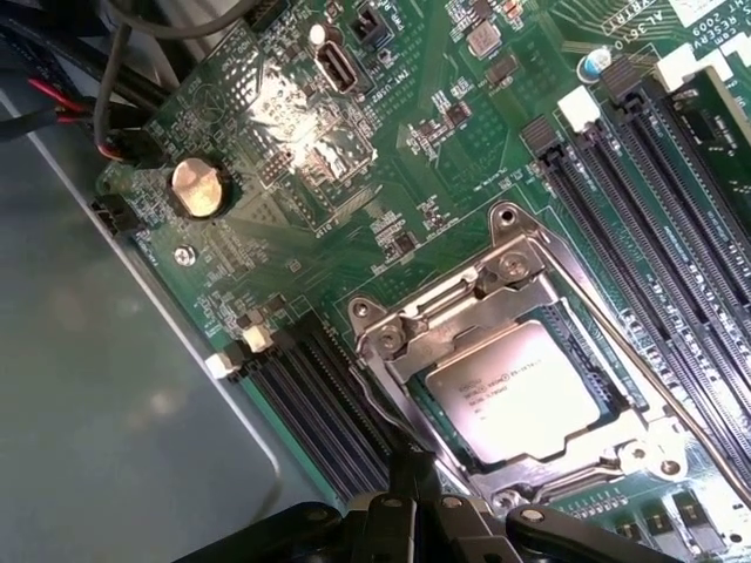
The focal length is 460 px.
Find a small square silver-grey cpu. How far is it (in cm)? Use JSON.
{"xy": [528, 393], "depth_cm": 14.4}
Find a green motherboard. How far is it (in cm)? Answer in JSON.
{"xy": [317, 154], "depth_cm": 14.9}
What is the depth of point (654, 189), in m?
0.124
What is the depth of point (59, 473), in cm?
12.1
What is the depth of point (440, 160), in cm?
13.9
